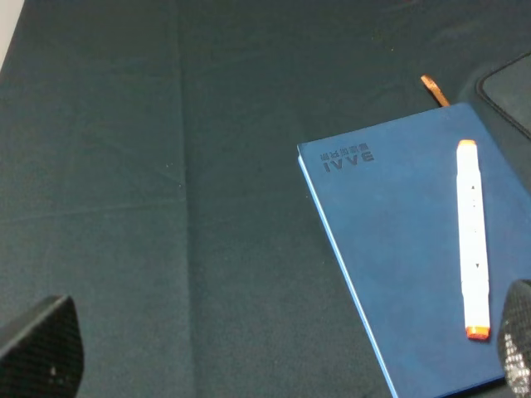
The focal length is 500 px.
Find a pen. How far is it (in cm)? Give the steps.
Position in the image: (473, 241)
Opposite edges: (459, 240), (485, 238)
Size in pixels = √((485 − 459)² + (240 − 238)²) = 26 px
Actual size ≈ 1.9 cm
Distance = focal length × actual size / size in pixels = 500 × 1.9 / 26 = 36.5 cm
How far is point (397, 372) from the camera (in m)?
0.331
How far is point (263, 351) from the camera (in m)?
0.353
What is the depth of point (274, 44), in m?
0.544
